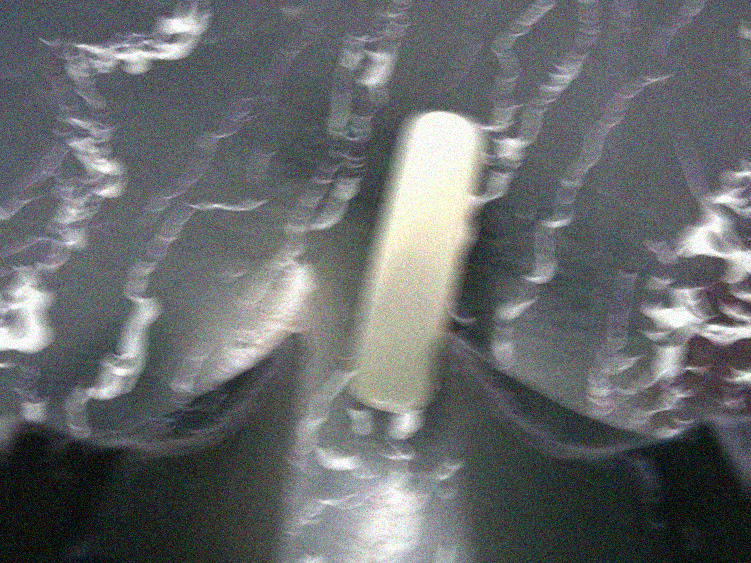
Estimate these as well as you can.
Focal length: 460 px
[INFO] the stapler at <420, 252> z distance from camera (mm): 151
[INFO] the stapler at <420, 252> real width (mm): 28
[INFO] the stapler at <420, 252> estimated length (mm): 101
